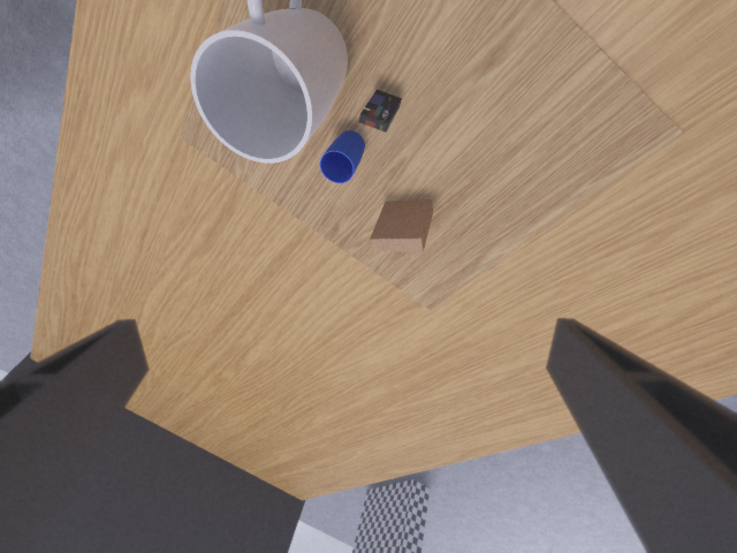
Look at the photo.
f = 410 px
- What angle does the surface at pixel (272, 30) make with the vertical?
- 1°.
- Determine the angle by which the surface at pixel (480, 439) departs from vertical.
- 90°.
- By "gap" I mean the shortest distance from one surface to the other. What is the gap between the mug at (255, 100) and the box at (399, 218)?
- 12.6 centimetres.
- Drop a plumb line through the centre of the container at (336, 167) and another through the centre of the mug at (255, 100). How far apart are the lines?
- 9.6 centimetres.
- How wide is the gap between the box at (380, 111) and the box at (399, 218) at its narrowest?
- 10.8 centimetres.
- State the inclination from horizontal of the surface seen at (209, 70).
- 90°.
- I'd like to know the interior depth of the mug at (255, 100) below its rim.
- 12.2 centimetres.
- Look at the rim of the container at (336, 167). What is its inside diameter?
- 3.4 centimetres.
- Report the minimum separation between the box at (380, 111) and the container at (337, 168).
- 4.0 centimetres.
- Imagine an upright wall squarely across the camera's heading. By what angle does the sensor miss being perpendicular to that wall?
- 45°.
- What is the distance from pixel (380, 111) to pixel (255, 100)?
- 11.9 centimetres.
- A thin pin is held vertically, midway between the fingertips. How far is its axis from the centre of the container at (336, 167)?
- 16.4 centimetres.
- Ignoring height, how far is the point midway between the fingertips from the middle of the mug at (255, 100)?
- 15.1 centimetres.
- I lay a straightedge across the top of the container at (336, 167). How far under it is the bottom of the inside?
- 5.2 centimetres.
